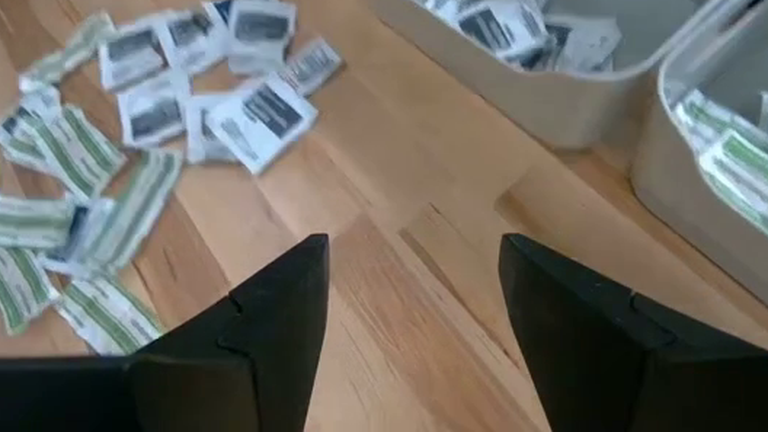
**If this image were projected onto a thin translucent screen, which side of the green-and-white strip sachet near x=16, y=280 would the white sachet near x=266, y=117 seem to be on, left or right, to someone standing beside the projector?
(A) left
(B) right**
B

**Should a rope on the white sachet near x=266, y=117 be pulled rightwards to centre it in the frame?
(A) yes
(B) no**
A

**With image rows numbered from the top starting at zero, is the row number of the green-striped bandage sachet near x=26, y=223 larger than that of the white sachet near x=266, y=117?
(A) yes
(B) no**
A

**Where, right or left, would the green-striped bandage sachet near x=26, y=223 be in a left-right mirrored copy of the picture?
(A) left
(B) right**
B

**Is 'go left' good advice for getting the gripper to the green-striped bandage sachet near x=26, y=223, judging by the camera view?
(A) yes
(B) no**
A

